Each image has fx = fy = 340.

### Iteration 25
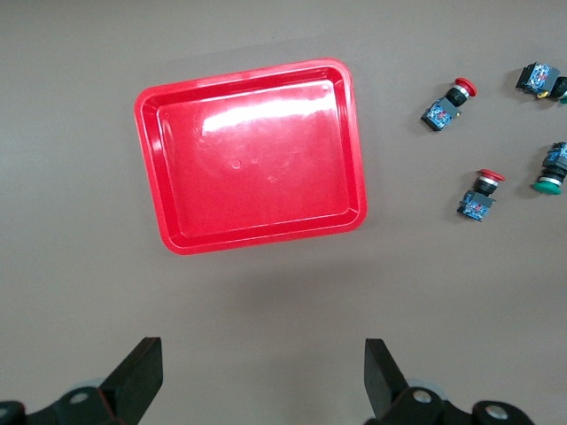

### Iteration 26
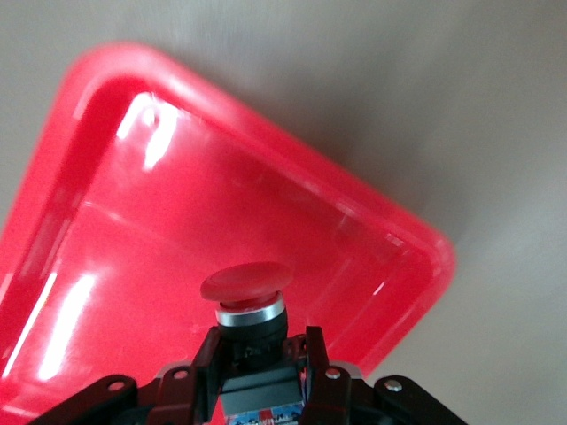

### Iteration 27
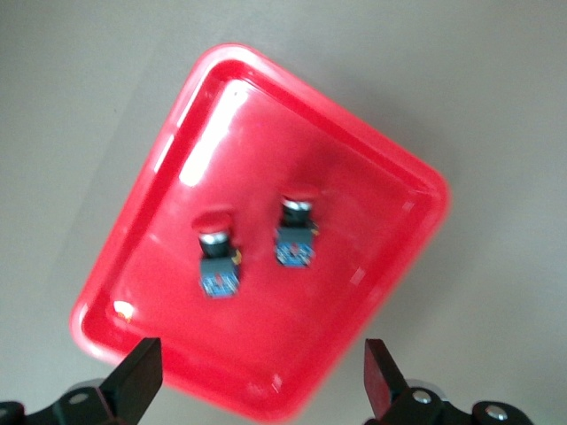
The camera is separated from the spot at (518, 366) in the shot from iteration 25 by 611 mm.
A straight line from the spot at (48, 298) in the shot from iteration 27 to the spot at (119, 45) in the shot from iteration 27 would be 264 mm long.
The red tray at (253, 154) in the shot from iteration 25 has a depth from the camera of 554 mm.
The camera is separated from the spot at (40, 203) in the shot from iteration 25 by 574 mm.
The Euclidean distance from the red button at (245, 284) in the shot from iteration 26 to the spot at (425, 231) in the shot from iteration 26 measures 128 mm.
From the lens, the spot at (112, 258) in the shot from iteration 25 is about 588 mm away.
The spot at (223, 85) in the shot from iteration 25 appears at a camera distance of 519 mm.
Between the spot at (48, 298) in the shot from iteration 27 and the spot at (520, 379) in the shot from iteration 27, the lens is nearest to the spot at (48, 298) in the shot from iteration 27.
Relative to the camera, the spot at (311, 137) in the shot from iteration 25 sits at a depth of 548 mm.
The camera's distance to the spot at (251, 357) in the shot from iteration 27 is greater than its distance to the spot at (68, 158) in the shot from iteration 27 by 73 mm.
